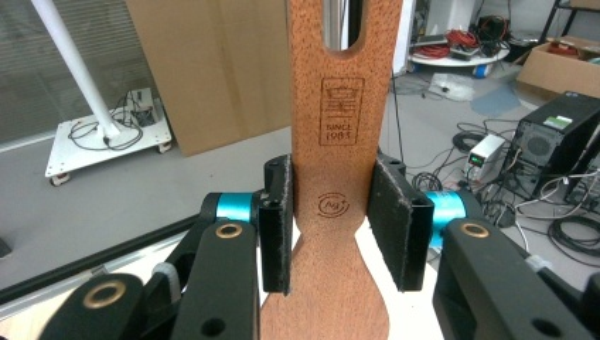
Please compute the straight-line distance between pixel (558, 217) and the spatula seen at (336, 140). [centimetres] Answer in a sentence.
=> distance from pixel (558, 217) to the spatula seen at (336, 140) is roughly 160.5 cm
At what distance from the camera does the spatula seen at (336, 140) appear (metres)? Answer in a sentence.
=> The spatula seen at (336, 140) lies at roughly 0.090 m from the camera.
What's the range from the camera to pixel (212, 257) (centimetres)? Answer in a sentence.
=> The depth of pixel (212, 257) is 6.0 cm.
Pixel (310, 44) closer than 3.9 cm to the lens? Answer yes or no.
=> no
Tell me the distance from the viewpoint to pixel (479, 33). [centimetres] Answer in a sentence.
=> Seen from the camera, pixel (479, 33) lies at a depth of 247.9 cm.
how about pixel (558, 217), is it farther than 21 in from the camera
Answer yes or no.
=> yes
